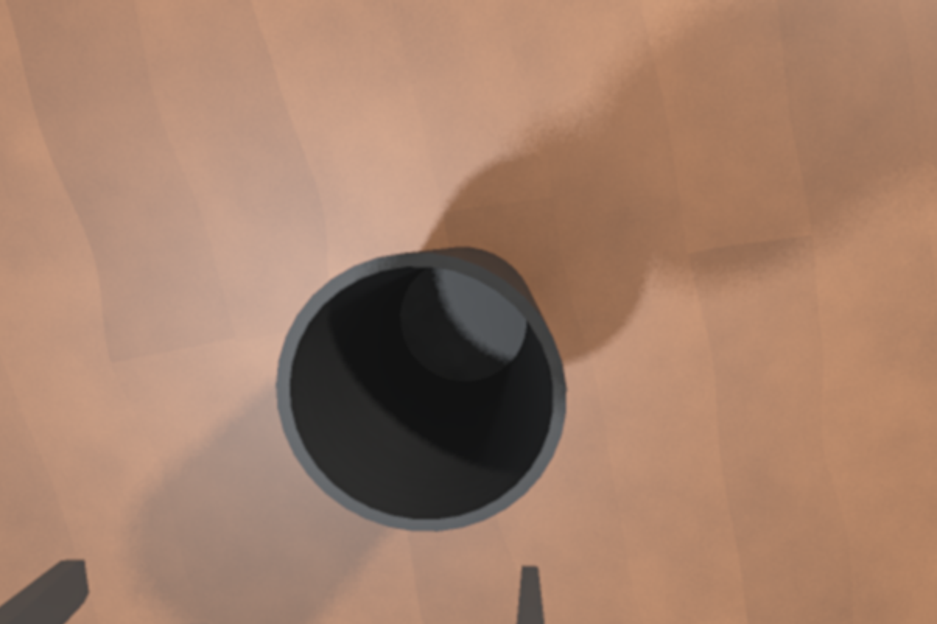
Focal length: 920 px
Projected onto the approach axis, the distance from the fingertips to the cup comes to 5.6in.
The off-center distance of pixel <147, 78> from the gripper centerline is 3.4in left.
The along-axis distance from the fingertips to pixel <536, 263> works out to 6.4in.
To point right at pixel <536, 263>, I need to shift 1.2in right and 0.9in up.
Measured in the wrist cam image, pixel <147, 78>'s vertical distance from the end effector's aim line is 3.0in up.
